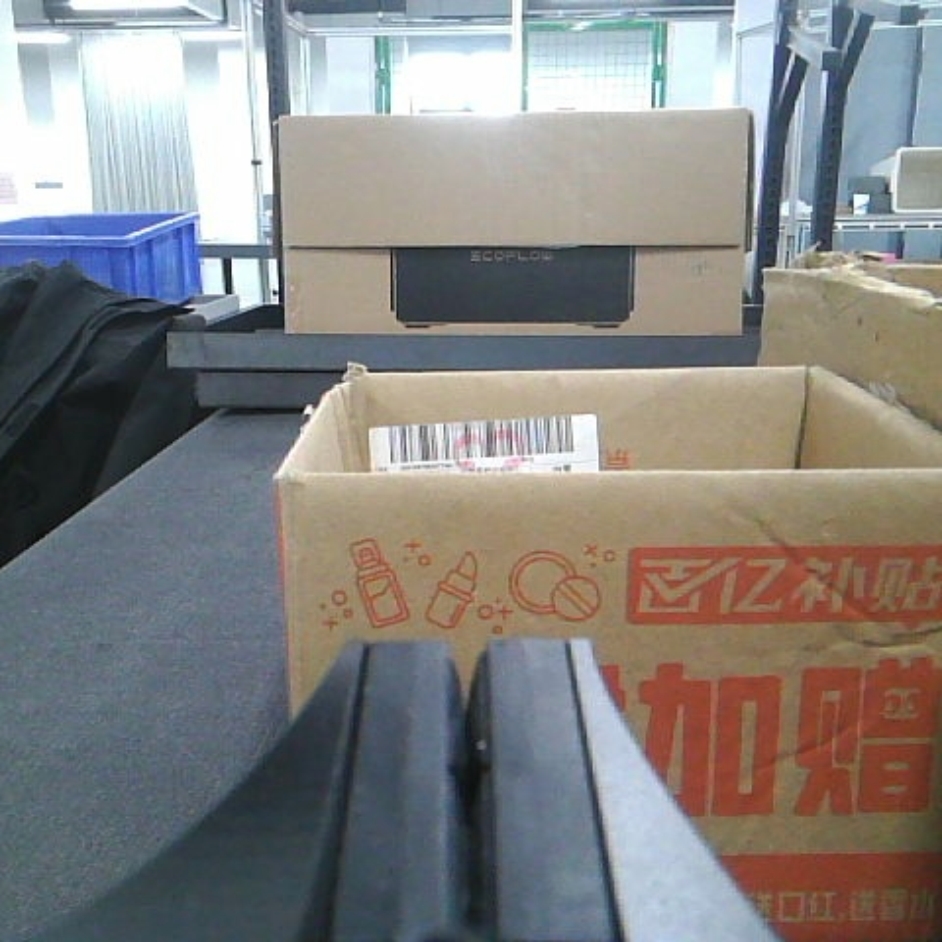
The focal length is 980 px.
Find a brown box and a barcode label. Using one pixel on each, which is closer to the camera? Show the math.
Brown box: pixel (770, 564), depth ≈ 26.7 cm
Barcode label: pixel (546, 442), depth ≈ 40.7 cm
Depths: 26.7 < 40.7
Closer to the camera: brown box
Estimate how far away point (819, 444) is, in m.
0.390
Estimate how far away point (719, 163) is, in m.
0.907
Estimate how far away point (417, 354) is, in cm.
94.5
